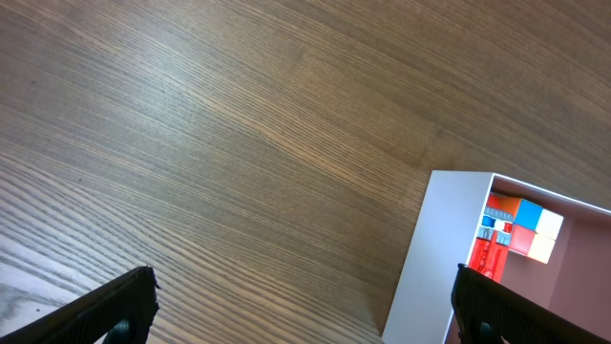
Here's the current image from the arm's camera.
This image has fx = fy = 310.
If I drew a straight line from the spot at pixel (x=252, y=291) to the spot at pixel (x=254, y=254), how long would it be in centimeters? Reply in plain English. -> It's about 3.8 cm.
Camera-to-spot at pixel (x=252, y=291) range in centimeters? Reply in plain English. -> About 31.1 cm.
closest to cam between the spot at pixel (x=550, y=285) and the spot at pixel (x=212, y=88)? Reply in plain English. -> The spot at pixel (x=212, y=88) is nearer the lens.
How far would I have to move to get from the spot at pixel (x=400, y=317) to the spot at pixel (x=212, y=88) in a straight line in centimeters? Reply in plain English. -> Somewhere around 29.1 cm.
